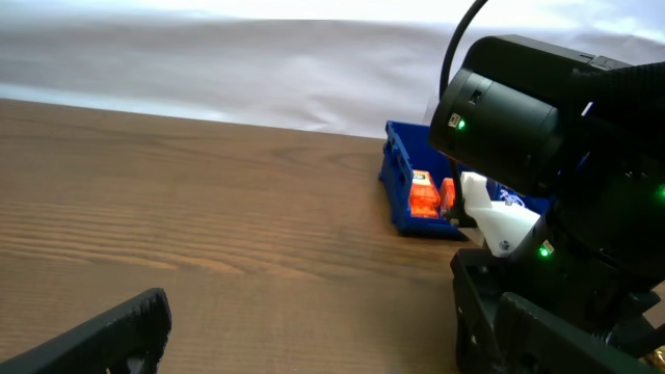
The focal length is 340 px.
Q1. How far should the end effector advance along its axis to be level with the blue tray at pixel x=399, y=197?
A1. 29.6 cm

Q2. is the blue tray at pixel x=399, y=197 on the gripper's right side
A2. yes

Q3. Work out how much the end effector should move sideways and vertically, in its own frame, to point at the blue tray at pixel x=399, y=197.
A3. right 7.1 cm, down 12.0 cm

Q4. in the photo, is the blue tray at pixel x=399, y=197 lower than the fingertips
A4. no

